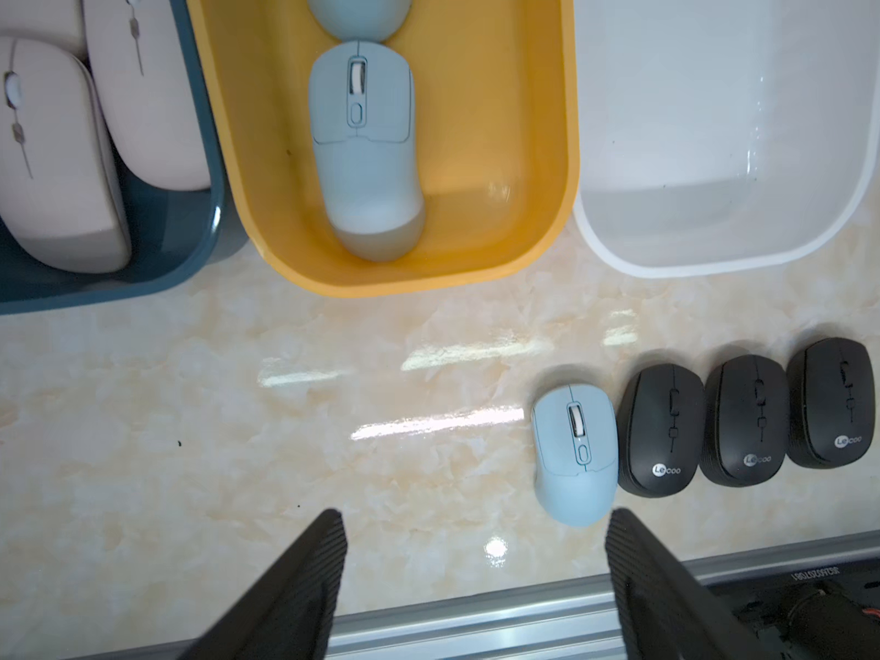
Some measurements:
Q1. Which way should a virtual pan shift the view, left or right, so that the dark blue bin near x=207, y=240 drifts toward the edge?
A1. Right.

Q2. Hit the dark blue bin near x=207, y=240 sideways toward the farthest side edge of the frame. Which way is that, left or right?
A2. Right.

